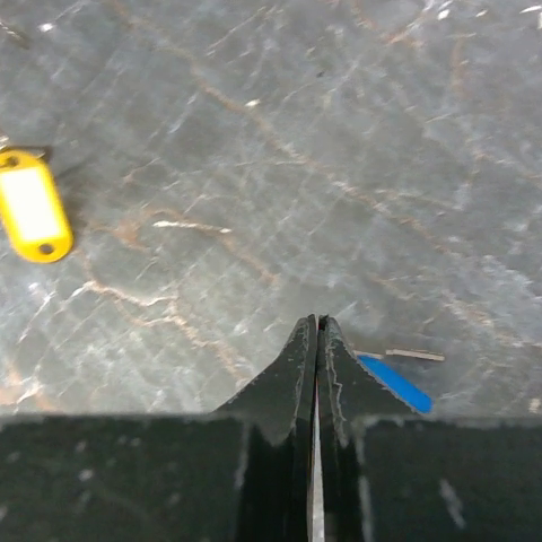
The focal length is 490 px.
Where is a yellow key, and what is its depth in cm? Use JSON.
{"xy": [17, 177], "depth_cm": 18.6}
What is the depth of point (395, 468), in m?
0.03
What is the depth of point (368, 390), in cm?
9.0
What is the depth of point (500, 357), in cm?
19.0
